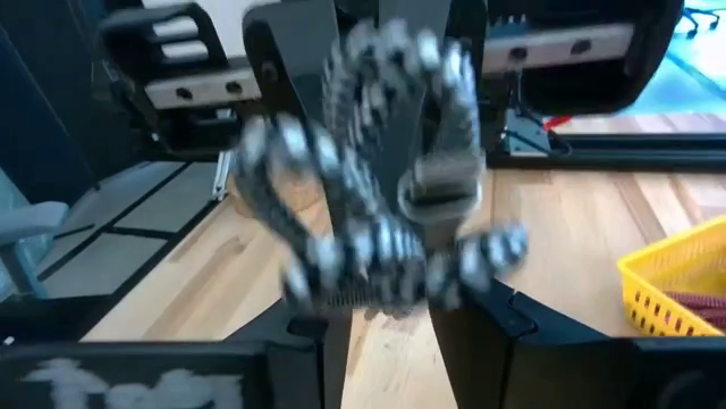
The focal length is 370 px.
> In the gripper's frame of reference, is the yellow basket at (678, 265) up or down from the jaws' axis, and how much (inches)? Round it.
Down: 4 in
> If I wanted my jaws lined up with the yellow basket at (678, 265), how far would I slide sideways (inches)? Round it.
Right: 9 in
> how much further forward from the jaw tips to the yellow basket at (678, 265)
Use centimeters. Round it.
Approx. 16 cm
